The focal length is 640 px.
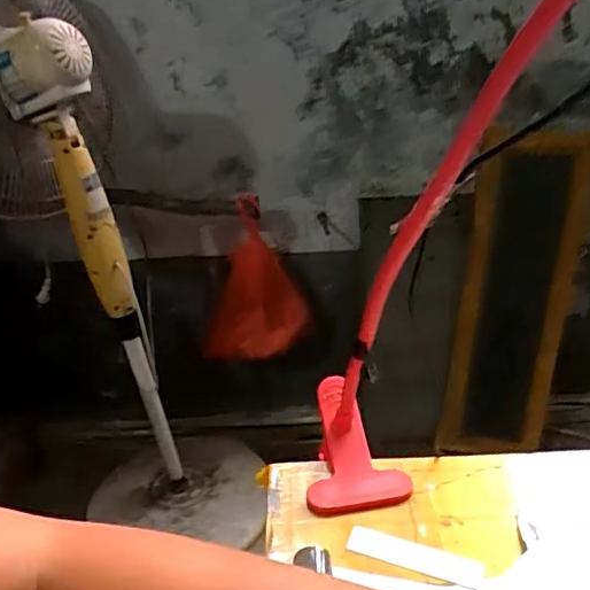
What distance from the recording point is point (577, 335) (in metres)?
1.481

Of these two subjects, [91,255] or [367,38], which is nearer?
[91,255]

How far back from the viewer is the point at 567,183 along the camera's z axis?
132.8cm

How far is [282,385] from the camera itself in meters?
1.563

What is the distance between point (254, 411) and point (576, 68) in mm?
1033

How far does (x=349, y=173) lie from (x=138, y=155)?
0.418 meters

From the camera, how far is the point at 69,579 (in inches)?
8.78

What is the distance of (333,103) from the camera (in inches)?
49.88

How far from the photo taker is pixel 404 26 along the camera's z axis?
1218mm

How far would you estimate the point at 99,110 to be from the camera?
120.9cm

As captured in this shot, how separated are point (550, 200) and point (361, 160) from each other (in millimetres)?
412

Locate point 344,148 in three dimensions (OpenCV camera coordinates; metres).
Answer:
(0.102, -0.296, 1.313)

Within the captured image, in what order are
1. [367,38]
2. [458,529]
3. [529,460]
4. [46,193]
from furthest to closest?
[367,38] → [46,193] → [529,460] → [458,529]

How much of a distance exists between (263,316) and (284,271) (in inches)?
4.54

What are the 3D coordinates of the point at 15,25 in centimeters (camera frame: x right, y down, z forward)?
(-41.8, -40.2, 100.9)

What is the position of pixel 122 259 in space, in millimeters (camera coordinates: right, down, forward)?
(-294, -59, 1115)

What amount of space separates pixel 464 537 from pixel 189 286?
3.759 ft

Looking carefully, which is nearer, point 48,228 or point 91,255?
point 91,255

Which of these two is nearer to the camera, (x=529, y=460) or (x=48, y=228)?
(x=529, y=460)

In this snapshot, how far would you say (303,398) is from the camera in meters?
1.571

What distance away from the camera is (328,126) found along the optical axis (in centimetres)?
129.5

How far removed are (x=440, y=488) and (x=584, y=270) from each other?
114.7cm

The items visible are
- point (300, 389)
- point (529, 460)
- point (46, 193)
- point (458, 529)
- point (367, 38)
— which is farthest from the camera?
point (300, 389)
